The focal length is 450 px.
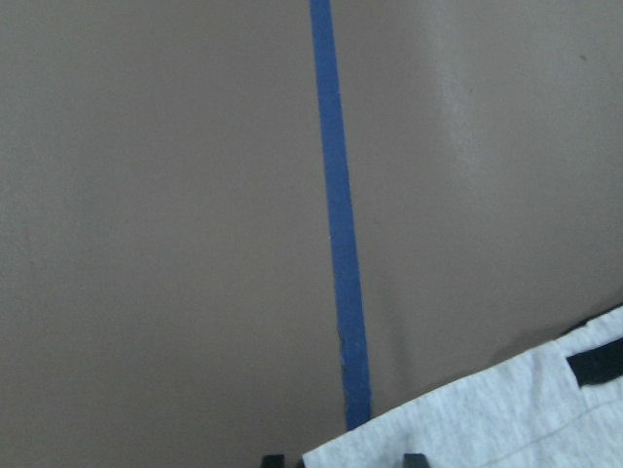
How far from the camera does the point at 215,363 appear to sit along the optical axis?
168 millimetres

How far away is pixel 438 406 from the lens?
0.160 meters

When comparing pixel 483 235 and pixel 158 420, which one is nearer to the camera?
pixel 158 420

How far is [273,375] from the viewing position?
0.167 meters

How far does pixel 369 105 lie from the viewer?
8.06 inches

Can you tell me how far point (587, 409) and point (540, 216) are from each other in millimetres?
75

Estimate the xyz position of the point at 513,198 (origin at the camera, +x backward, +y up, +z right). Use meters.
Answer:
(-0.190, 0.016, 0.084)

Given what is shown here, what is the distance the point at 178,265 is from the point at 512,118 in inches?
6.23

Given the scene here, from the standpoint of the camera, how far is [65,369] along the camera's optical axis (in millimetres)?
168

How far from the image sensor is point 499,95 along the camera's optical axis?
0.206 m

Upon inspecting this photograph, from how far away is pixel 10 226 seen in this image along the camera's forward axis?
18.6 centimetres

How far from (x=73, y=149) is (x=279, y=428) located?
146mm

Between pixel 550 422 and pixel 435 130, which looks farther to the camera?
pixel 435 130

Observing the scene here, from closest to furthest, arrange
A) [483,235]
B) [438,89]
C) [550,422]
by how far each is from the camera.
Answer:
[550,422], [483,235], [438,89]

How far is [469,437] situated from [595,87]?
16.6cm

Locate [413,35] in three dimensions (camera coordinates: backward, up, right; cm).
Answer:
(-21.7, 9.7, 4.9)

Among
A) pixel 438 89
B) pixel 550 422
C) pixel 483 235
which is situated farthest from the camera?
pixel 438 89

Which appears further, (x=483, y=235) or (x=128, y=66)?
(x=128, y=66)

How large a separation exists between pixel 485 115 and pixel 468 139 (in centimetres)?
1.5

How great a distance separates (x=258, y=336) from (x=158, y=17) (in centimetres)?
16.4

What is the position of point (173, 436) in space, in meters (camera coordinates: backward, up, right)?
(-0.160, -0.071, -0.049)

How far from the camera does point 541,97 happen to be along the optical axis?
206 mm

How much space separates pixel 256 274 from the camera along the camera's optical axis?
17.9 cm
